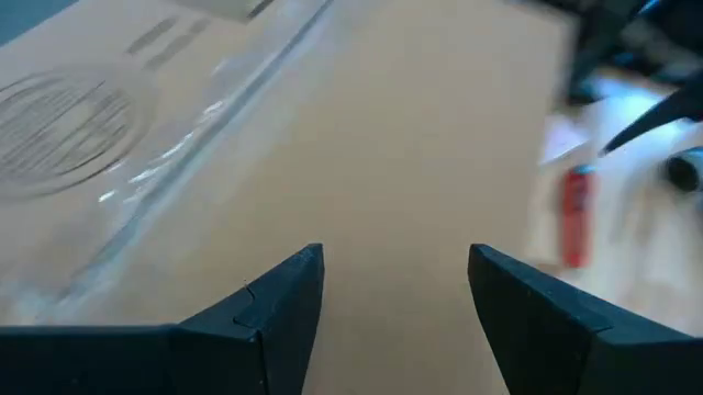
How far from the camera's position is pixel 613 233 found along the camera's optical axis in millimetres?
452

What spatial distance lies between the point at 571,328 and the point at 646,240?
0.512 metres

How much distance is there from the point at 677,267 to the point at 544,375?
0.518 meters

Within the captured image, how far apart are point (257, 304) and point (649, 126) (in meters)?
0.329

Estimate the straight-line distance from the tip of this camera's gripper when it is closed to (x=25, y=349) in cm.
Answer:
8.6

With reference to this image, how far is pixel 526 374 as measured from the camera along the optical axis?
6.5 cm

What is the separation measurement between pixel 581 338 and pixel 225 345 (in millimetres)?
56

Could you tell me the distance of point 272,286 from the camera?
7.5 cm

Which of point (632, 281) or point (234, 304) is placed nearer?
point (234, 304)

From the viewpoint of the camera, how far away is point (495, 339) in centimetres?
7.6

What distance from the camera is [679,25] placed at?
0.252m

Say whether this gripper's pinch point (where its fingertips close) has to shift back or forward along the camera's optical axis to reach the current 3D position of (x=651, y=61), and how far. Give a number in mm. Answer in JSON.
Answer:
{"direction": "forward", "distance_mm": 167}

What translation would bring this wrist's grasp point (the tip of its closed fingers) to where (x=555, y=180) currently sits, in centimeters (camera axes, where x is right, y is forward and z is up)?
(26.9, 38.1, 4.7)

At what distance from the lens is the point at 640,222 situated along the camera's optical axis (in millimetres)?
462

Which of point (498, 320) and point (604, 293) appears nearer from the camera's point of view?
point (498, 320)

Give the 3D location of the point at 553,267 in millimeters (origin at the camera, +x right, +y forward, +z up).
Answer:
(238, 423, -80)

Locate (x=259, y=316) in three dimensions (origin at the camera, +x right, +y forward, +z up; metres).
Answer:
(-0.017, 0.062, -0.020)

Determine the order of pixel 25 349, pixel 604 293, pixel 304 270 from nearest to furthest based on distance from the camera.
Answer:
pixel 25 349 → pixel 304 270 → pixel 604 293

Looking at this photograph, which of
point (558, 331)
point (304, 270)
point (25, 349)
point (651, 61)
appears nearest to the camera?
point (25, 349)

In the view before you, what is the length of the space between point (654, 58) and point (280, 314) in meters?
0.348

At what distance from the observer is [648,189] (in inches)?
19.34

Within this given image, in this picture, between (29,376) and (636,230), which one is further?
(636,230)

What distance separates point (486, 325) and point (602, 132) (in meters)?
0.601

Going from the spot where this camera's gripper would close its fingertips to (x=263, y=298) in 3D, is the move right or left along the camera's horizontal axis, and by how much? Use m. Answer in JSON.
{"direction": "left", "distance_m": 0.028}

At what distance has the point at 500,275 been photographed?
0.081 m

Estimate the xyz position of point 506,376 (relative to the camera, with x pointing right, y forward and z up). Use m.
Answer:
(0.031, 0.072, -0.036)

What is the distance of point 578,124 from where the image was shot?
55.2 centimetres
